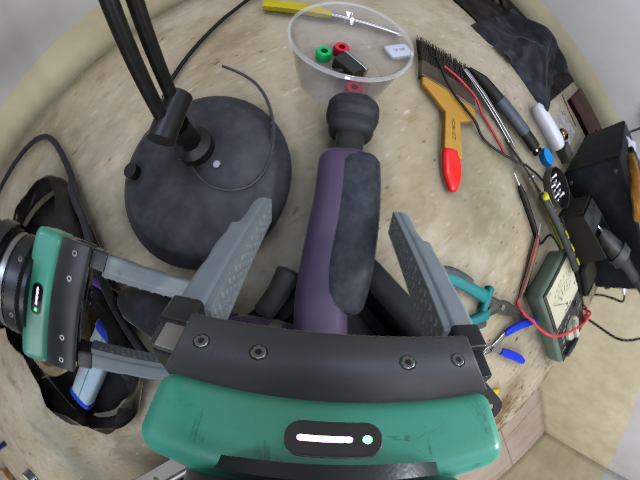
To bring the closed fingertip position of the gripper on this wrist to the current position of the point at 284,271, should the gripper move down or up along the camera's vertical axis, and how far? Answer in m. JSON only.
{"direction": "down", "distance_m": 0.038}

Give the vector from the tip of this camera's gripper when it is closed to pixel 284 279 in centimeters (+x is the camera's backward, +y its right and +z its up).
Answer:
(-0.4, -3.2, -4.4)

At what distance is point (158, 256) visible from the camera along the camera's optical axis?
188 millimetres

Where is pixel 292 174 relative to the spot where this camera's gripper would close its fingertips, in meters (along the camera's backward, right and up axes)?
(-0.055, -0.033, 0.043)

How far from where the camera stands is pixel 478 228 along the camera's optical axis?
0.795ft

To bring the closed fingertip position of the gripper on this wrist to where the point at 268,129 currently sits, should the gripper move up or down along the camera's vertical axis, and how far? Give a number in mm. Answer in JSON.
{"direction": "up", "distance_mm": 78}

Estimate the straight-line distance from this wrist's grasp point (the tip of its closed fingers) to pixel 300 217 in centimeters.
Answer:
5.9

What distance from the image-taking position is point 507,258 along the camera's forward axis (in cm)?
24.6

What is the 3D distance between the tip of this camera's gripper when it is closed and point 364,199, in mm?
26

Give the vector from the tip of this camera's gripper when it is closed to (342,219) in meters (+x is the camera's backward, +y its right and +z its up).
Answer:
(-0.001, 0.007, -0.003)

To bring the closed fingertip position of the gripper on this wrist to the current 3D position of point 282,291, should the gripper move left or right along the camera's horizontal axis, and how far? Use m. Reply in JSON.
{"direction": "left", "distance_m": 0.034}

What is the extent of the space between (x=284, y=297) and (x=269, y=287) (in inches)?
0.50

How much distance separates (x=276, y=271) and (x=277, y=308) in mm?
26

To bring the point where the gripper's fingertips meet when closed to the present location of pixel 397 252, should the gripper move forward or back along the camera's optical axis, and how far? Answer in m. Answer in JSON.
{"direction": "back", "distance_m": 0.024}

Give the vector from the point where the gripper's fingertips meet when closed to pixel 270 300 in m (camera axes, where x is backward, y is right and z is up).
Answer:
(-0.001, -0.042, -0.058)

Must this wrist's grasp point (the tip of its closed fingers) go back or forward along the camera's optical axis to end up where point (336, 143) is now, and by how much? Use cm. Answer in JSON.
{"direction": "forward", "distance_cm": 2.7}

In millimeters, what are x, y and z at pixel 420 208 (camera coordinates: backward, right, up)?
(-234, 100, 31)

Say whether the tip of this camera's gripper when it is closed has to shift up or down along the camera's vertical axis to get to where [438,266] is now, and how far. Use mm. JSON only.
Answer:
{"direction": "down", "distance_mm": 29}

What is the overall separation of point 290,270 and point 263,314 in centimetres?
3.7

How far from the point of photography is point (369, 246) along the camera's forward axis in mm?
166
